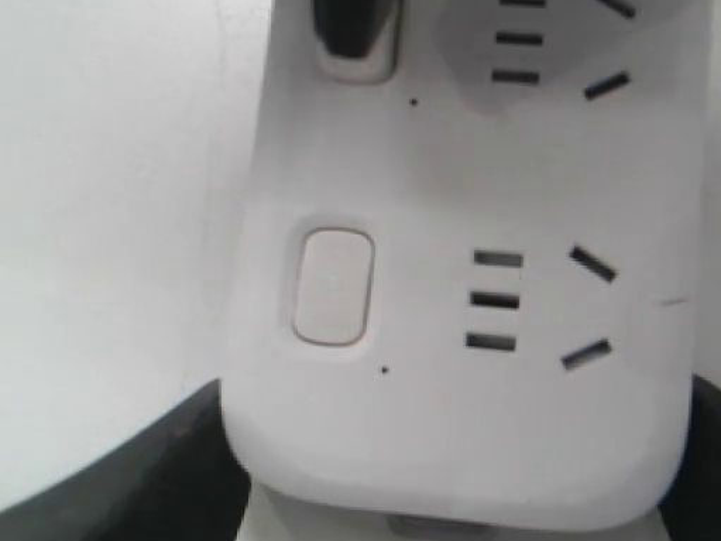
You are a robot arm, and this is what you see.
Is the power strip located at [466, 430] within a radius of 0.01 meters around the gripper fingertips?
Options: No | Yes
No

